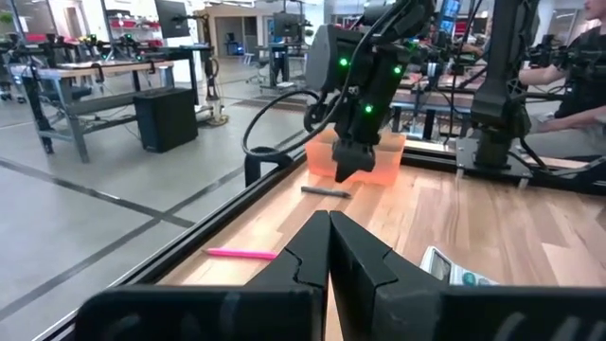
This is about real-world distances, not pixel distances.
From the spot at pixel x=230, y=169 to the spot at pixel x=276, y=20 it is 3.31 m.
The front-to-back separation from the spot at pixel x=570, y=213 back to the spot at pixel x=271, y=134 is 3.18 m.
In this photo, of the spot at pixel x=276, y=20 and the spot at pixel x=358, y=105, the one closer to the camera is the spot at pixel x=358, y=105.
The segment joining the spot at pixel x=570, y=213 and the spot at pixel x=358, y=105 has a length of 0.39 m.
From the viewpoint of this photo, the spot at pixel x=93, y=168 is 2.82 m away.
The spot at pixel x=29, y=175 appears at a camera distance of 2.66 m.
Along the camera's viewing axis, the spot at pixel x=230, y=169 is 2.84 m out.
